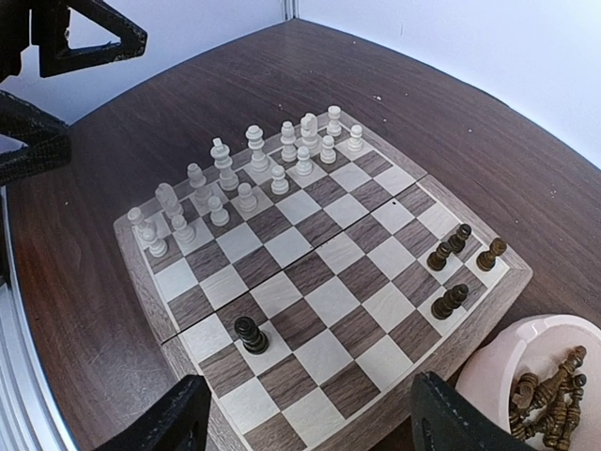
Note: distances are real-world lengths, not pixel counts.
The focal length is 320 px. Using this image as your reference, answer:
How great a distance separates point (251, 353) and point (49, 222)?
1.043ft

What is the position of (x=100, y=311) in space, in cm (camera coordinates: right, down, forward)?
(-19.2, 8.3, 24.8)

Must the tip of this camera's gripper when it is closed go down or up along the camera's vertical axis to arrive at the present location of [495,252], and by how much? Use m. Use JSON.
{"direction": "up", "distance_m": 0.032}

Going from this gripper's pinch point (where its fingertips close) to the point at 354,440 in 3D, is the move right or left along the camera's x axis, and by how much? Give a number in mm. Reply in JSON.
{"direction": "right", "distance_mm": 30}

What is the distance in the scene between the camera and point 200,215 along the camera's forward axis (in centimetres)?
28.0

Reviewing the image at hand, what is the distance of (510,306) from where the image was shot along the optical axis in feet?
0.795

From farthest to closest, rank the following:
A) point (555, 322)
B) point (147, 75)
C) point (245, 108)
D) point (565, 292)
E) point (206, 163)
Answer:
point (147, 75) > point (245, 108) > point (206, 163) > point (565, 292) > point (555, 322)

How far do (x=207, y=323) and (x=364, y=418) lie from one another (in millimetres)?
130

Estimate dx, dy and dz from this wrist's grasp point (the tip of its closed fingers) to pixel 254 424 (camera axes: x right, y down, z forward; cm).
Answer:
(-3.5, 7.7, 8.7)

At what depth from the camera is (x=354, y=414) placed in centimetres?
18.2

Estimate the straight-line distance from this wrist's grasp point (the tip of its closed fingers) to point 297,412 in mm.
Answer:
115

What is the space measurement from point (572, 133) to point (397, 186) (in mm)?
384

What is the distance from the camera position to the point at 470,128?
39.2 cm

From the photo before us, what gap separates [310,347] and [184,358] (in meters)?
0.091

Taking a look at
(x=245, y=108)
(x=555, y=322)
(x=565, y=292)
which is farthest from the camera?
(x=245, y=108)

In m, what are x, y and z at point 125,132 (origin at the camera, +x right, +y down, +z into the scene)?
(-0.265, -0.134, 0.406)

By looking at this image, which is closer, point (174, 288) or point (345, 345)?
point (345, 345)

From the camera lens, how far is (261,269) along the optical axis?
246mm

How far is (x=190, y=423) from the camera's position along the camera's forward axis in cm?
7.9

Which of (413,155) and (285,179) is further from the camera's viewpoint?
(413,155)

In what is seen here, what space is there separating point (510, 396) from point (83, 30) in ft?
2.474

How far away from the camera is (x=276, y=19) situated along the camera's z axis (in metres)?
0.673

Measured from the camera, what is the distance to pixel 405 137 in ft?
1.232

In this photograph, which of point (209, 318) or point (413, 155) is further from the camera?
point (413, 155)

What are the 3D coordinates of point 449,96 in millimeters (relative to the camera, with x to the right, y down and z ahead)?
(227, -199, 440)

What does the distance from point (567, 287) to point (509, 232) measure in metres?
0.090

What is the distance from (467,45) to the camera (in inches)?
17.62
